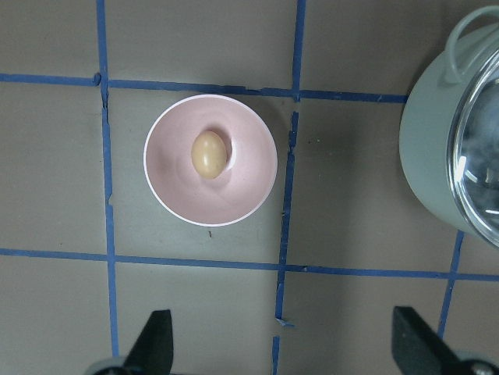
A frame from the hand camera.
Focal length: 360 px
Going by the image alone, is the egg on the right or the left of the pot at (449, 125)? left
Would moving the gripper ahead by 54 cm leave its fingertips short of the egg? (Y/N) N
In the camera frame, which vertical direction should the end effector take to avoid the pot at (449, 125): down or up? down
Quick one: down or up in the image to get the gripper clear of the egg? down
